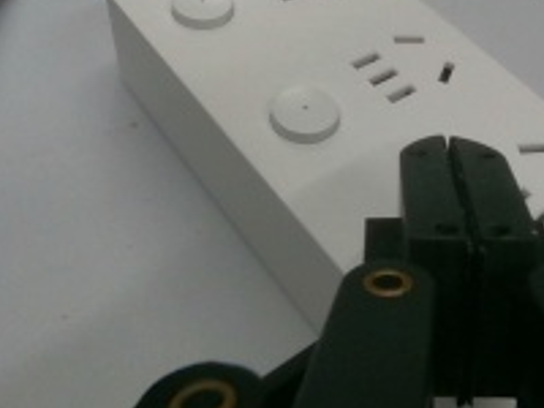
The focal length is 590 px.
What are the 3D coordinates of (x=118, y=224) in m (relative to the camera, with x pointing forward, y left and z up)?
(0.146, 0.034, -0.004)

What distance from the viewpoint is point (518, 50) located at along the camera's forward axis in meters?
0.183

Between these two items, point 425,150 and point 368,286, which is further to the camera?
point 425,150

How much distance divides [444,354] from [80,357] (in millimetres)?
81

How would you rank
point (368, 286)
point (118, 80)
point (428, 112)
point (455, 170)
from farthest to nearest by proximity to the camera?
point (118, 80) > point (428, 112) > point (455, 170) > point (368, 286)

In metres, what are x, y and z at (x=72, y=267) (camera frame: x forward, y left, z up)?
(0.140, 0.042, -0.013)

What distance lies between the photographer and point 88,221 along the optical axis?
147 mm

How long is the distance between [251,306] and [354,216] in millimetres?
36

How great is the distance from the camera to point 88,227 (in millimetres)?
146

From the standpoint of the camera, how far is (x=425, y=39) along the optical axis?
13.9 cm

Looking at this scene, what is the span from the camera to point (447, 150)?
0.312 ft

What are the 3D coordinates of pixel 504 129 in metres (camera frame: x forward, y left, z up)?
(0.123, -0.051, 0.016)

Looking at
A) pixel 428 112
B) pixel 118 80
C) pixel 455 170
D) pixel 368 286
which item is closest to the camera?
pixel 368 286

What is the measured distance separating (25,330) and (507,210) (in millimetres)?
101

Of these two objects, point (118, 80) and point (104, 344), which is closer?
point (104, 344)

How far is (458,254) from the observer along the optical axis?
0.074m

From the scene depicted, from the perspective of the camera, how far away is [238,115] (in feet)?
0.408

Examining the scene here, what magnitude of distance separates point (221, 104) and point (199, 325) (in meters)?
0.047

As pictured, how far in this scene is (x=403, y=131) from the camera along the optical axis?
0.401 feet

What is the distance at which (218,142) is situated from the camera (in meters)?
0.128

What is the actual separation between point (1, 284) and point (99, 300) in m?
0.021

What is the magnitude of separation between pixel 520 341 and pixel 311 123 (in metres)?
0.064

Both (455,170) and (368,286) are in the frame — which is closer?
(368,286)
